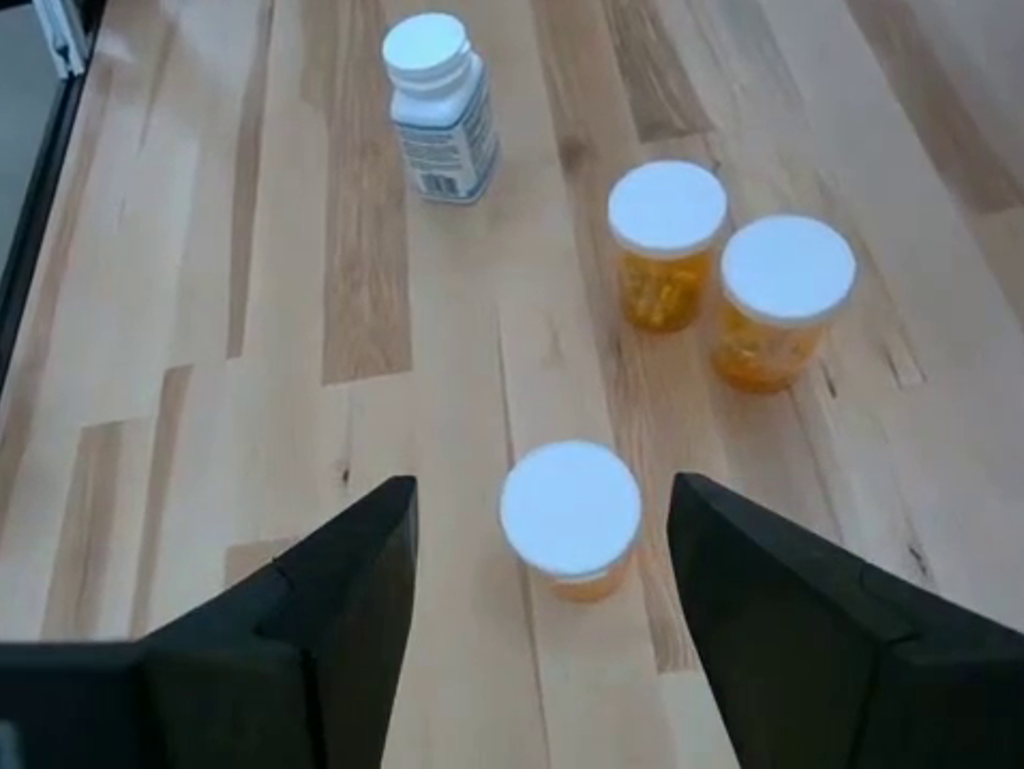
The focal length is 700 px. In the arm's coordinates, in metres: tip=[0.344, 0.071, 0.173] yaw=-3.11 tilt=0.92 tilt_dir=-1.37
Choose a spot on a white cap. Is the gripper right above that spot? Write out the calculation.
White cap: pixel (568, 498)
Spot straight below the gripper: (616, 685)
Offset right in the image ≈ -0.007 m
Offset up in the image ≈ 0.047 m
Image right, in the arm's axes = (cos(yaw), sin(yaw)) = (cos(-3.11), sin(-3.11)) = (-1.000, -0.032)
Image up, in the arm's axes = (-sin(yaw), cos(yaw)) = (0.032, -1.000)
Move = offset right · image right + offset up · image up = -0.007 · (-1.000, -0.032) + 0.047 · (0.032, -1.000) = (0.009, -0.047) m
Target = tip + move = (0.344, 0.071) + (0.009, -0.047) = (0.353, 0.024) m
Distance to move = √(0.009² + (-0.047)²) = 0.048 m
Lined up (within 0.02 m)? 0.048 ≥ 0.02, so no
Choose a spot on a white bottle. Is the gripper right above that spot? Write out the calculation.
White bottle: pixel (435, 65)
Spot straight below the gripper: (616, 685)
Offset right in the image ≈ -0.050 m
Offset up in the image ≈ 0.245 m
Image right, in the arm's axes = (cos(yaw), sin(yaw)) = (cos(-3.11), sin(-3.11)) = (-1.000, -0.032)
Image up, in the arm's axes = (-sin(yaw), cos(yaw)) = (0.032, -1.000)
Move = offset right · image right + offset up · image up = -0.050 · (-1.000, -0.032) + 0.245 · (0.032, -1.000) = (0.058, -0.243) m
Target = tip + move = (0.344, 0.071) + (0.058, -0.243) = (0.402, -0.172) m
Distance to move = √(0.058² + (-0.243)²) = 0.250 m
Lined up (within 0.02 m)? 0.250 ≥ 0.02, so no
